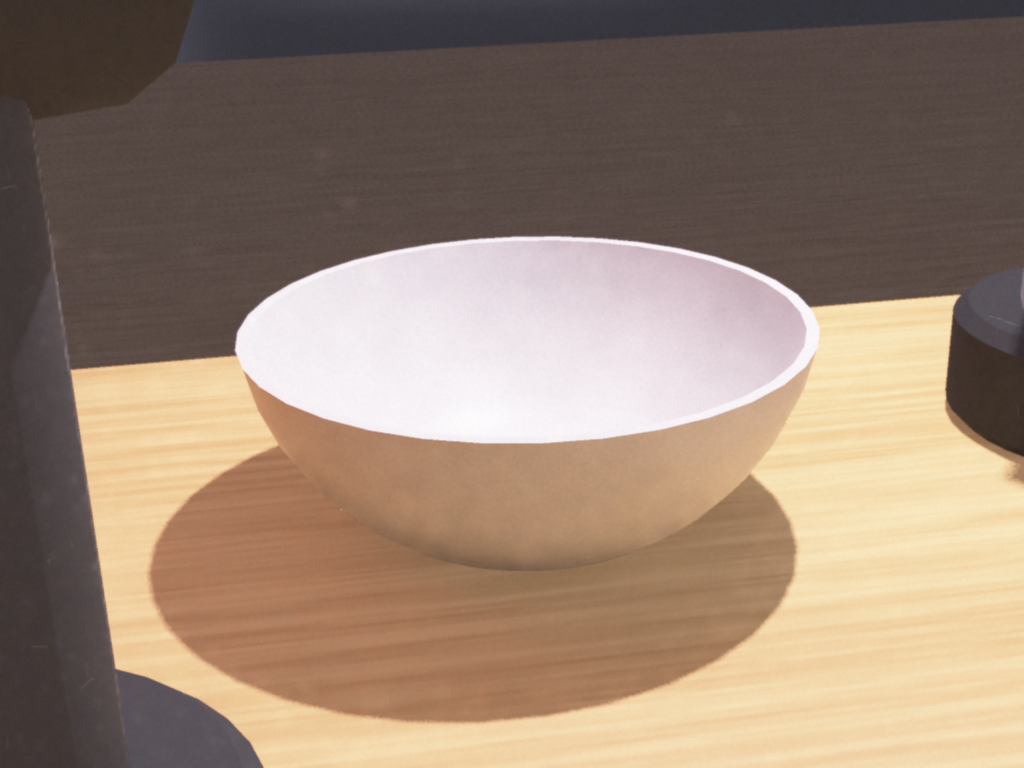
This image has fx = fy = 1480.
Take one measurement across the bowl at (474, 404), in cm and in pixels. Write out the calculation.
Real size ~ 12.7 cm
Endpoints: (256, 404), (795, 404)
Size in pixels = 795 - 256 = 539 px
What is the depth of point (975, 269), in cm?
246.1
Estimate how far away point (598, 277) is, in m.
0.44
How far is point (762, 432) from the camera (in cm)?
34.0
